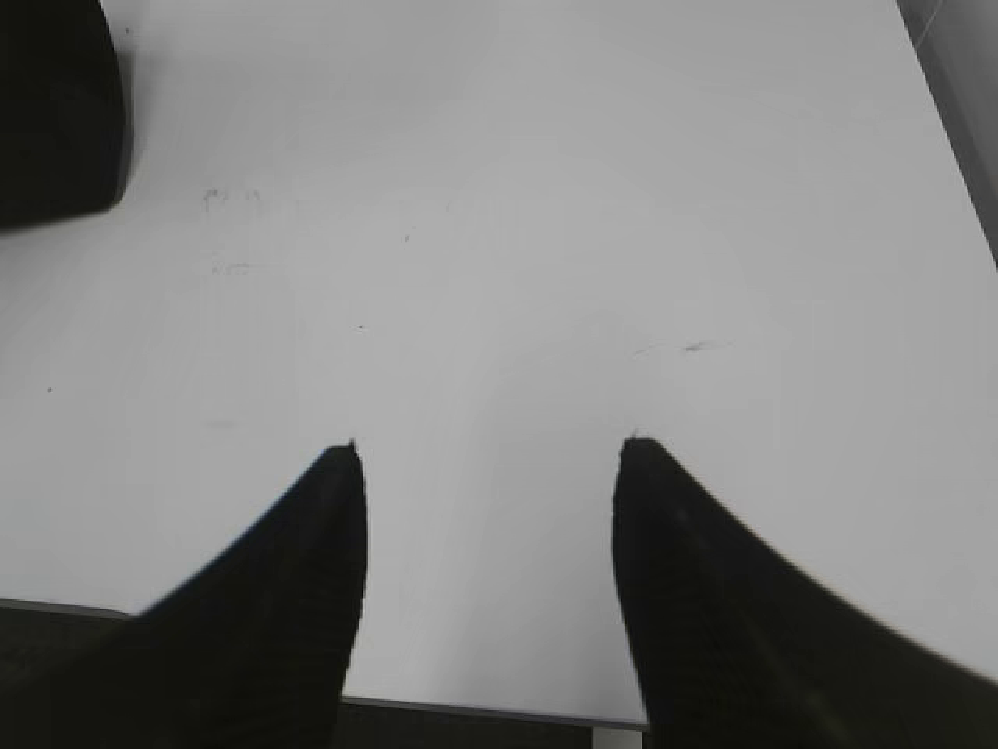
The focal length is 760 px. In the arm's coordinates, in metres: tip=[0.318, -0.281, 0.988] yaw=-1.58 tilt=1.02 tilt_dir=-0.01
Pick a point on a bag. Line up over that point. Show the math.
Bag: pixel (55, 110)
Spot straight below the gripper: (483, 721)
Error right in the image: about -0.222 m
Error up in the image: about 0.283 m
Image right, in the arm's axes = (cos(yaw), sin(yaw)) = (cos(-1.58), sin(-1.58)) = (-0.009, -1.000)
Image up, in the arm's axes = (-sin(yaw), cos(yaw)) = (1.000, -0.009)
Move = error right * image right + error up * image up = -0.222 * (-0.009, -1.000) + 0.283 * (1.000, -0.009) = (0.285, 0.219) m
New position = tip + move = (0.318, -0.281) + (0.285, 0.219) = (0.603, -0.062) m
Length of the move = sqrt(0.285^2 + 0.219^2) = 0.359 m
Lined up already (within 0.02 m)? 0.359 >= 0.02, so no
